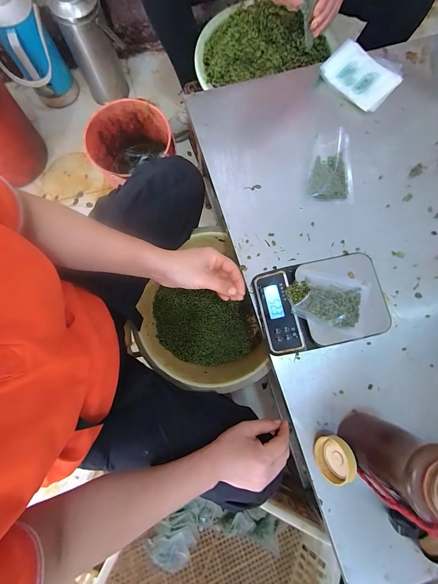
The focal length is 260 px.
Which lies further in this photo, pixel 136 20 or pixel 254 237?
pixel 136 20

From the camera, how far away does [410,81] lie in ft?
1.987

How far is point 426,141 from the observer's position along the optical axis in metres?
0.573

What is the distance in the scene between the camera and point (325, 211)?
54.9cm

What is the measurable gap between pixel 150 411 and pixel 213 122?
0.601m

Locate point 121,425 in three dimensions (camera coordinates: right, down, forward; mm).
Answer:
(-167, 230, 454)

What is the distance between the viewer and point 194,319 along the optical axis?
2.211 ft

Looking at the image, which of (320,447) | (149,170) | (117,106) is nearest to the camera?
(320,447)

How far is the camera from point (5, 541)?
242 millimetres

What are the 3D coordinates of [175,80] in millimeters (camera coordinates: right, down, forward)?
(-179, -863, 1077)

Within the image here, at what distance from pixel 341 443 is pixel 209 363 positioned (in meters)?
0.351

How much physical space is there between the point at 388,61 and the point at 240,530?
3.771ft

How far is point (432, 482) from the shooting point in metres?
0.292

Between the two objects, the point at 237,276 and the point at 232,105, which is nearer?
the point at 237,276

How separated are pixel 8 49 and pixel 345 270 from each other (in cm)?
115.9

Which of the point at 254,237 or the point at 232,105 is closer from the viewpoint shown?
the point at 254,237

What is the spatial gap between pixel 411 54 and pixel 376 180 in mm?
348

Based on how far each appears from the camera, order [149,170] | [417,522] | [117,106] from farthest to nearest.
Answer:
[117,106] → [149,170] → [417,522]

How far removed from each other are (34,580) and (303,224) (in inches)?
23.92

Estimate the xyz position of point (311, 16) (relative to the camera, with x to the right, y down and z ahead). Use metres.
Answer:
(0.195, -0.584, 0.557)

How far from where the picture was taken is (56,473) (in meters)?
0.399

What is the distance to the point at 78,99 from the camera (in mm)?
1051

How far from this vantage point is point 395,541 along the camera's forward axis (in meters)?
0.438
